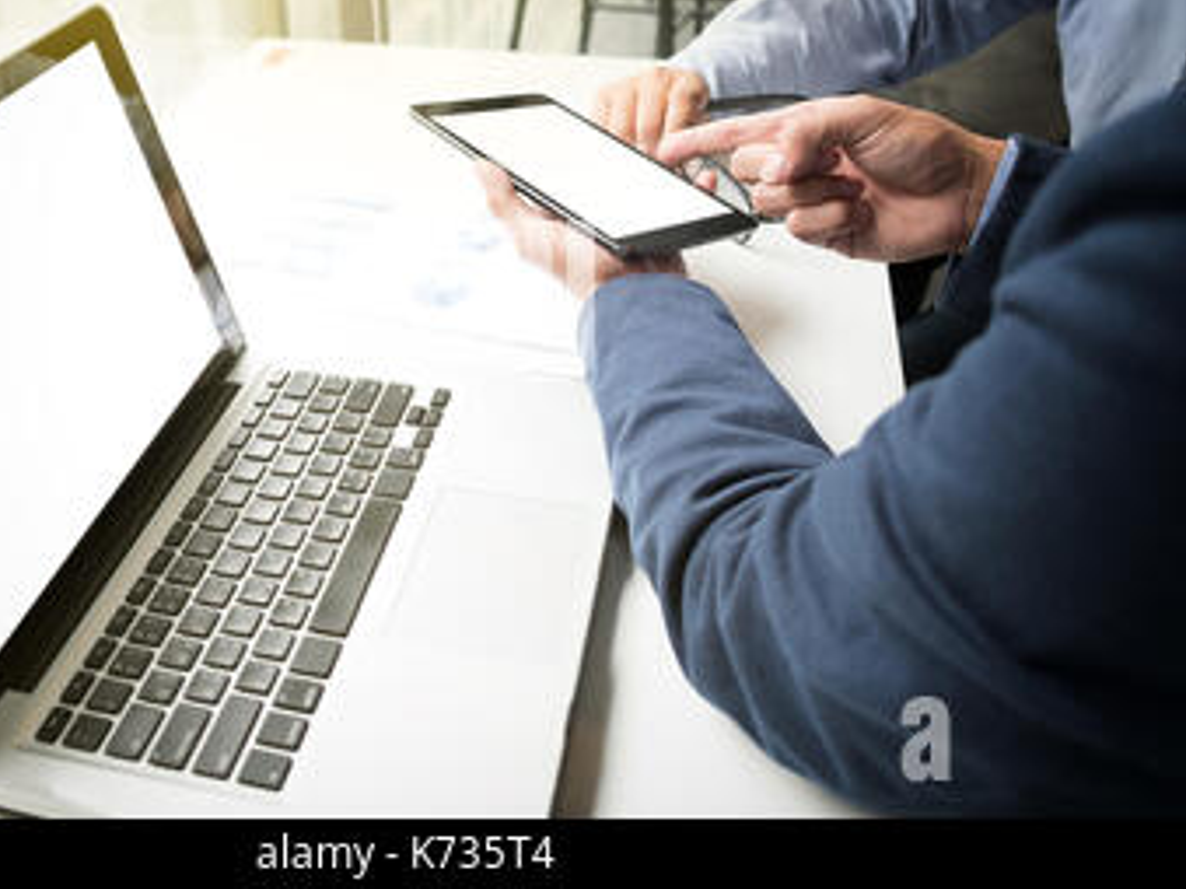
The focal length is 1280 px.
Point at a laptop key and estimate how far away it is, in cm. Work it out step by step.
Location: (355, 568)
Edge pixels: (323, 631), (386, 470)
Size in the image = sqrt((386 - 323)^2 + (631 - 470)^2) = 173 px
Actual size: about 7.5 cm
Depth = focal length * actual size / size in the image = 1280 * 7.5 / 173 = 55.5 cm
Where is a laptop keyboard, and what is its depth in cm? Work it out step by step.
Location: (253, 586)
Edge pixels: (134, 761), (386, 386)
Size in the image = sqrt((386 - 134)^2 + (761 - 386)^2) = 452 px
Actual size: about 19.2 cm
Depth = focal length * actual size / size in the image = 1280 * 19.2 / 452 = 54.4 cm
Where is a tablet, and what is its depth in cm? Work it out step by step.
Location: (586, 173)
Edge pixels: (414, 106), (739, 232)
Size in the image = sqrt((739 - 414)^2 + (232 - 106)^2) = 349 px
Actual size: about 20.4 cm
Depth = focal length * actual size / size in the image = 1280 * 20.4 / 349 = 74.8 cm
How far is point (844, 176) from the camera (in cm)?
83.1
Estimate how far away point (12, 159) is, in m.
0.57
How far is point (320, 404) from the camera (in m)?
0.65
